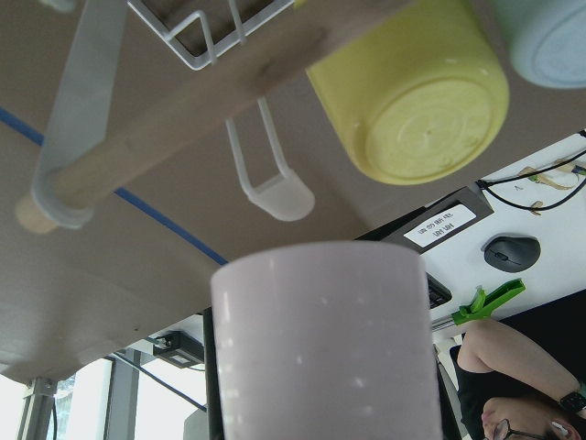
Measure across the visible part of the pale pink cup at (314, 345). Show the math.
Real size ≈ 5.6 cm
Opposite edges: (216, 353), (431, 337)
Size in the image = √((431 - 216)² + (353 - 337)²) = 216 px
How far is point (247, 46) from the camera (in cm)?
10.2
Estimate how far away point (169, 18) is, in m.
0.257
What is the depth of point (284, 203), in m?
0.163
